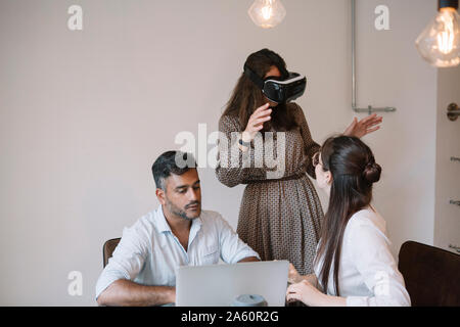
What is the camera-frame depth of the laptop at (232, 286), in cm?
123.0
